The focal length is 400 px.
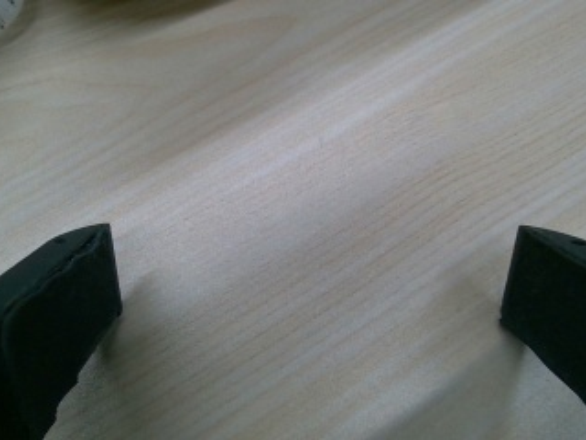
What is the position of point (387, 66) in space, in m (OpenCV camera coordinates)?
(0.031, -0.051, 0.133)

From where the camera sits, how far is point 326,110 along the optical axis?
0.408ft

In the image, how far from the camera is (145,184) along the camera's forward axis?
0.111 m

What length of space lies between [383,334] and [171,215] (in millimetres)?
63

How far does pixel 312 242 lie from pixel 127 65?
3.44 inches

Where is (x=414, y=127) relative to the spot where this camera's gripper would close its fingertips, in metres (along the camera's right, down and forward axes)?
(0.033, -0.036, 0.009)

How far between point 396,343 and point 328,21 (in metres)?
0.111

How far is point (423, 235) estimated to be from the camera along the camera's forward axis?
107 mm

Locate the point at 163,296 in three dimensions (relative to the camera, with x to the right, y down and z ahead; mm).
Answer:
(-32, 19, 97)

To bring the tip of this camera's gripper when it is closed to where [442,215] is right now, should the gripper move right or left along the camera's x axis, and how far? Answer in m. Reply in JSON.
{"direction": "right", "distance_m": 0.036}

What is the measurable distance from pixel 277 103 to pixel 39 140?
7.3 cm

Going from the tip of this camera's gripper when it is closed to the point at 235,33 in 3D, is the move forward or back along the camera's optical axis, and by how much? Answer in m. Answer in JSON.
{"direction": "forward", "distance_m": 0.024}

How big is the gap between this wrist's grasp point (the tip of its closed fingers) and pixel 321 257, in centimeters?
1.1

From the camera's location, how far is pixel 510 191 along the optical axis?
0.373ft

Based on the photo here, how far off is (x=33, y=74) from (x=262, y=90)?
7.7 cm

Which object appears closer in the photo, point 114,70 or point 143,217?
point 143,217

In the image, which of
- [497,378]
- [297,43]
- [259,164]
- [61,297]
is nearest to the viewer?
[61,297]

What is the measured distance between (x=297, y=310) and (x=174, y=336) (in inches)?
1.18

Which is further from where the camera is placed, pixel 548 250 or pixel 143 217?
pixel 143 217

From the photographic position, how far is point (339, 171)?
11.5cm

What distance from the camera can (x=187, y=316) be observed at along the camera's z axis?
0.314 ft

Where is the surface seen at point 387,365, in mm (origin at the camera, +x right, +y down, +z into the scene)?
(22, 34, 93)

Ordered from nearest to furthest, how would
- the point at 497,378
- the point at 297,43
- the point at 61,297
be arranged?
the point at 61,297, the point at 497,378, the point at 297,43

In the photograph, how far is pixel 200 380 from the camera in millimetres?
89

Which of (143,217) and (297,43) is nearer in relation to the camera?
(143,217)

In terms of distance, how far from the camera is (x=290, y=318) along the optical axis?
3.80 inches

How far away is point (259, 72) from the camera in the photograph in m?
0.131
